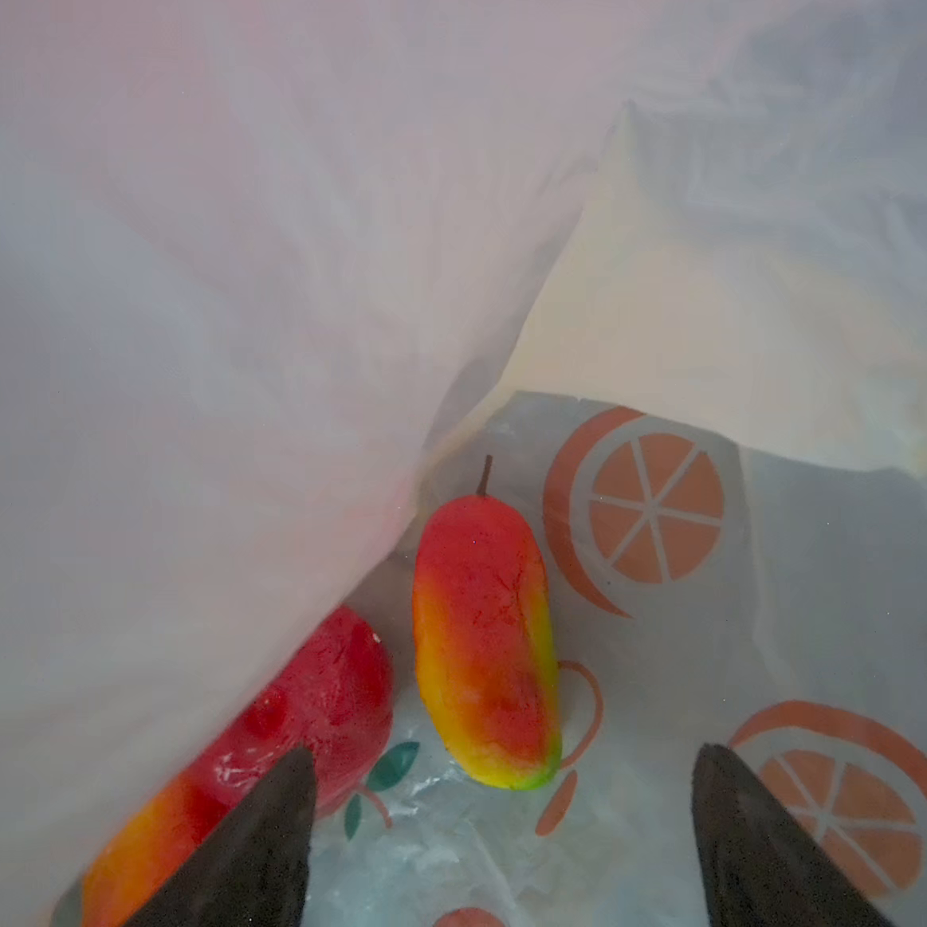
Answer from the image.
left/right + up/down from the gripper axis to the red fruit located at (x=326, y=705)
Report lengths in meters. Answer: The sideways and vertical offset from the gripper's axis to the red fruit located at (x=326, y=705) is 0.056 meters left and 0.052 meters down.
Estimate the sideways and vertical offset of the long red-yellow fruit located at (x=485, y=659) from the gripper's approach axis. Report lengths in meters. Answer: To line the gripper up with the long red-yellow fruit located at (x=485, y=659) in its own frame, it should move 0.006 meters left and 0.028 meters down.
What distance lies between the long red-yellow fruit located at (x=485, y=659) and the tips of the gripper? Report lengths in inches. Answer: The long red-yellow fruit located at (x=485, y=659) is 2.3 inches away.
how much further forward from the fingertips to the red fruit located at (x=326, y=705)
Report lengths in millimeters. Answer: About 56 millimeters, forward only.
